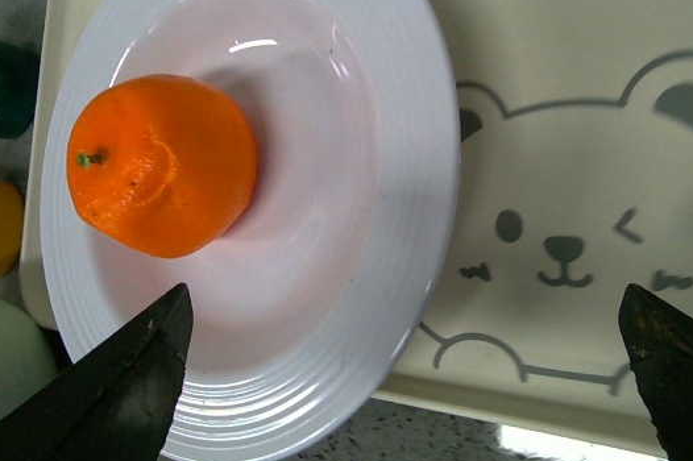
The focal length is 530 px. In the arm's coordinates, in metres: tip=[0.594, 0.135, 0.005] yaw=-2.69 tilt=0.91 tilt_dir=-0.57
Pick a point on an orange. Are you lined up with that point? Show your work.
Orange: pixel (161, 150)
Where the gripper would land if lowered straight down: (518, 298)
Gap right in the image ≈ -0.104 m
Gap up in the image ≈ 0.048 m
Image right, in the arm's axes = (cos(yaw), sin(yaw)) = (cos(-2.69), sin(-2.69)) = (-0.900, -0.436)
Image up, in the arm's axes = (-sin(yaw), cos(yaw)) = (0.436, -0.900)
Move = gap right · image right + gap up · image up = -0.104 · (-0.900, -0.436) + 0.048 · (0.436, -0.900) = (0.115, 0.002) m
New position = tip + move = (0.594, 0.135) + (0.115, 0.002) = (0.709, 0.137) m
Distance to move = √(0.115² + 0.002²) = 0.115 m
Lined up (within 0.02 m)? 0.115 ≥ 0.02, so no
